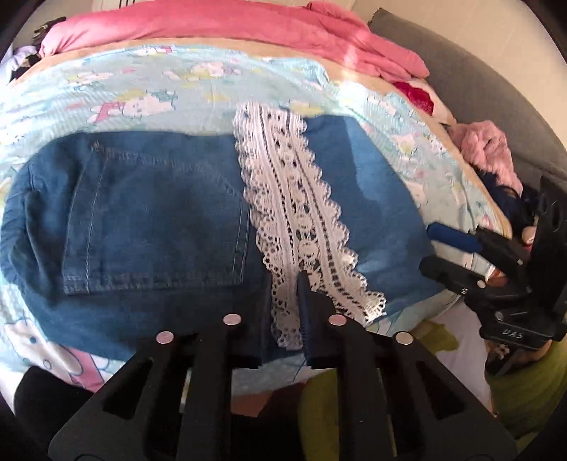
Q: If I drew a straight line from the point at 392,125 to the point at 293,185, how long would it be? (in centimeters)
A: Close to 38 cm.
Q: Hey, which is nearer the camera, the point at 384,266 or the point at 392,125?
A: Looks like the point at 384,266.
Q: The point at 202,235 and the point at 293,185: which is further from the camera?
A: It's the point at 293,185.
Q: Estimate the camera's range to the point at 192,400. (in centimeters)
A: Somewhere near 4 cm.
